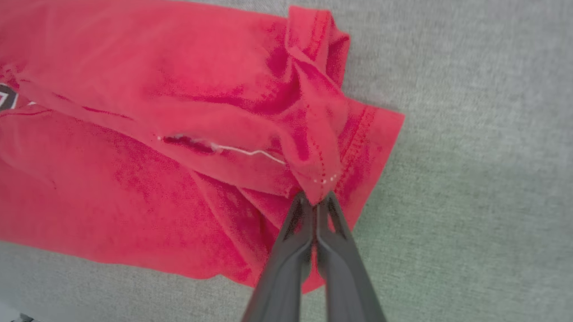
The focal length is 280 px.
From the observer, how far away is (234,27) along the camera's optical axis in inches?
4.93

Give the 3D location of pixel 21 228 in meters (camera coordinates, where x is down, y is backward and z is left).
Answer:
(0.043, -0.186, 0.169)

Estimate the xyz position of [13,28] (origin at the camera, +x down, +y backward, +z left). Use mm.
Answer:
(-74, -156, 152)

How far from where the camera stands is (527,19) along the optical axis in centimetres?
11.5

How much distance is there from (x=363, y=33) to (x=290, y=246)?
0.108m

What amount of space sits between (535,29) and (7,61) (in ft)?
0.906

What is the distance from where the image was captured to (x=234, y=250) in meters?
0.147

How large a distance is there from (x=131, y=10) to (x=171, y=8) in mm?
22

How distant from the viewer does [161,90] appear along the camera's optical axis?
12.6 cm

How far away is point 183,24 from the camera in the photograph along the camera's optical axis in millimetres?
130

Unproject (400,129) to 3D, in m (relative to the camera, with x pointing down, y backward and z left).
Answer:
(-0.014, -0.123, -0.052)

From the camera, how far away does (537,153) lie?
0.116 m

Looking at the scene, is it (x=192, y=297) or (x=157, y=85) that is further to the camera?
(x=192, y=297)

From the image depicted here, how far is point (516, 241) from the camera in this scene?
12.0cm

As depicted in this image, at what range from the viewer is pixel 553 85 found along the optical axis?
0.113 meters

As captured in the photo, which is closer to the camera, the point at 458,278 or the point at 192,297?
the point at 458,278

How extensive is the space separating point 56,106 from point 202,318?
0.143 metres

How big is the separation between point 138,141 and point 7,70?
0.301 feet

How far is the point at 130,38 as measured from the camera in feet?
0.442

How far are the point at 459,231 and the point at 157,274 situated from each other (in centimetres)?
16.9

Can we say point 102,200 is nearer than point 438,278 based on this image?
No
